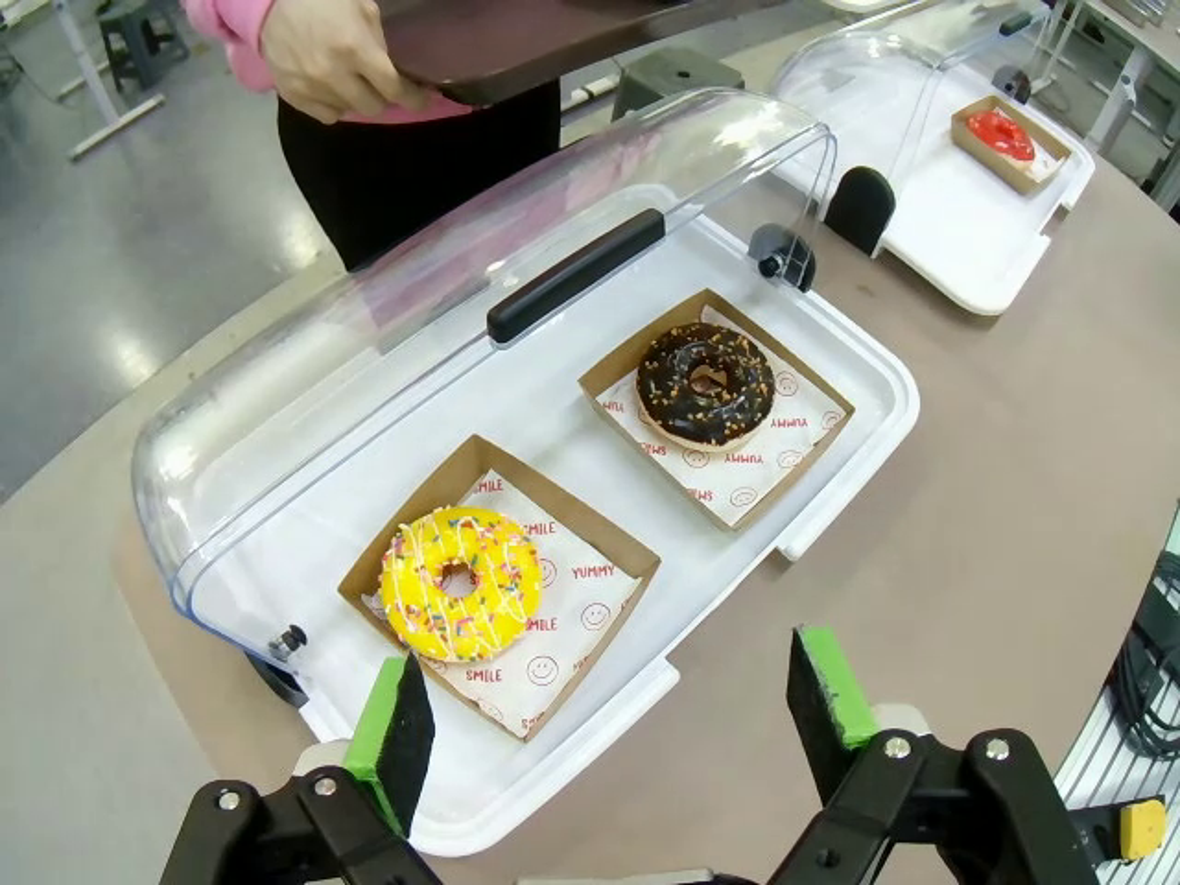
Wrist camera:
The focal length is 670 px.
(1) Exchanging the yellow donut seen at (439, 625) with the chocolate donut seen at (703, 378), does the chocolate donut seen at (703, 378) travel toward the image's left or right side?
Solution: left
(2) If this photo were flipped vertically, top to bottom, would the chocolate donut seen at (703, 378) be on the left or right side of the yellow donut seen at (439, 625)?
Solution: right
